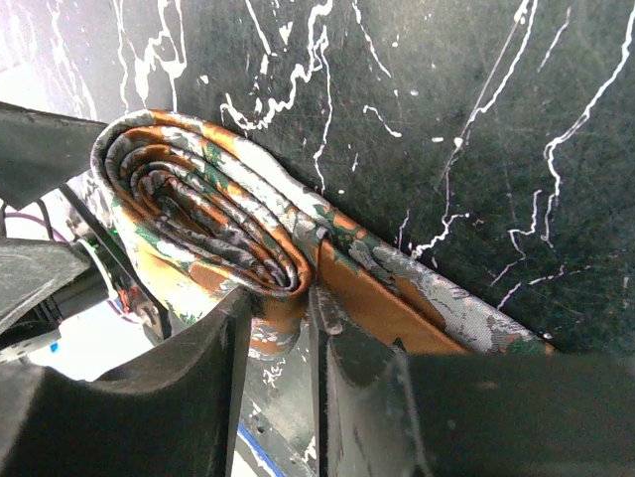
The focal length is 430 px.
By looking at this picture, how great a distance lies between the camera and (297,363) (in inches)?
8.52

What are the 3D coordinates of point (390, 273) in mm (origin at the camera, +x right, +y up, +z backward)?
(22, -11, -129)

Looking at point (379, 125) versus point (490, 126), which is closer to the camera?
point (490, 126)

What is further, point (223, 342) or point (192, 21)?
point (192, 21)

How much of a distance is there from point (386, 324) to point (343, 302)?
0.055 feet

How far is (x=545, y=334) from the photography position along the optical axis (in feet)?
0.35

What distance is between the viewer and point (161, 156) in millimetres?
167

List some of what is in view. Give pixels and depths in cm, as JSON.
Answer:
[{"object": "coil", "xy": [206, 214], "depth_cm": 16.5}]

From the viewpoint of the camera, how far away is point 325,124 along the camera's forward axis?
0.13m

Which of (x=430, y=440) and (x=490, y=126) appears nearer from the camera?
(x=430, y=440)

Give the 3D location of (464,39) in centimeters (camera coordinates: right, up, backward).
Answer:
(3.1, 4.2, -9.1)

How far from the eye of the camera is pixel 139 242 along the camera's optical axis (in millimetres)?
154

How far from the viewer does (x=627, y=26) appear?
73 mm

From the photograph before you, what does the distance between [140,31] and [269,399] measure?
21.4cm

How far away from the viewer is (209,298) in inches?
5.99

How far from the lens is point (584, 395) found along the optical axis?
32mm

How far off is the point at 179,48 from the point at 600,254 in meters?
0.16

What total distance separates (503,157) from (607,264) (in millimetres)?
31
